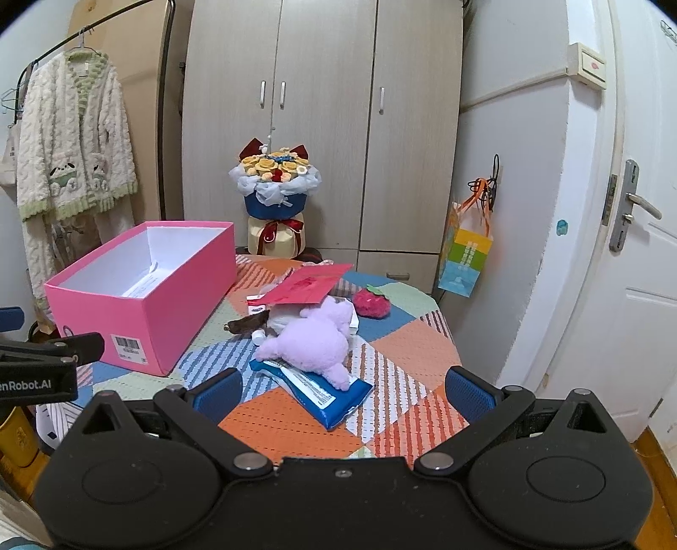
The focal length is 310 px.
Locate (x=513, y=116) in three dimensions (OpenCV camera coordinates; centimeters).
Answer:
(47.6, -50.9, 67.4)

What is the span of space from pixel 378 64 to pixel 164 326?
3.589ft

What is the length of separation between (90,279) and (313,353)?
37.8cm

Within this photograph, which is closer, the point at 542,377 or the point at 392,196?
the point at 542,377

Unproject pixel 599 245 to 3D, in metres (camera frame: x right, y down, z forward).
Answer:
(0.586, -0.123, 0.535)

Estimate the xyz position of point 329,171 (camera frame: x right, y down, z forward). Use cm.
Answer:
(-4.6, -46.3, 107.5)

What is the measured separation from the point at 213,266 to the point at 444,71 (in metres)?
1.09

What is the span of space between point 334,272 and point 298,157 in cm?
61.1

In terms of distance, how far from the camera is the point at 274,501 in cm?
4.7

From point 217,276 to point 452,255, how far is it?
2.020ft

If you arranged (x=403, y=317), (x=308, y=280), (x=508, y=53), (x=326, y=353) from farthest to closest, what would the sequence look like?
1. (x=508, y=53)
2. (x=403, y=317)
3. (x=308, y=280)
4. (x=326, y=353)

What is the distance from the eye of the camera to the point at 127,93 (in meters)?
0.89

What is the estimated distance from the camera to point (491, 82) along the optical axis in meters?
0.78

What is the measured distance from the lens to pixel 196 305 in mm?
404

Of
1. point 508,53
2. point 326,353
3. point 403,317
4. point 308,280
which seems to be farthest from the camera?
point 508,53

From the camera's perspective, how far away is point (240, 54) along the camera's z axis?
0.83 meters

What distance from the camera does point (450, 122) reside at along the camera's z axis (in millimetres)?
1008

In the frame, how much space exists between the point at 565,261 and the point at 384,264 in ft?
2.52

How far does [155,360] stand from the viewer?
311 millimetres

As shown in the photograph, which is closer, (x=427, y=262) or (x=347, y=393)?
(x=347, y=393)

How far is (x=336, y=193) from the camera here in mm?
1118

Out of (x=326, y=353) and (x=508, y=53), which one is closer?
(x=326, y=353)

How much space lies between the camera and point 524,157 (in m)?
0.65
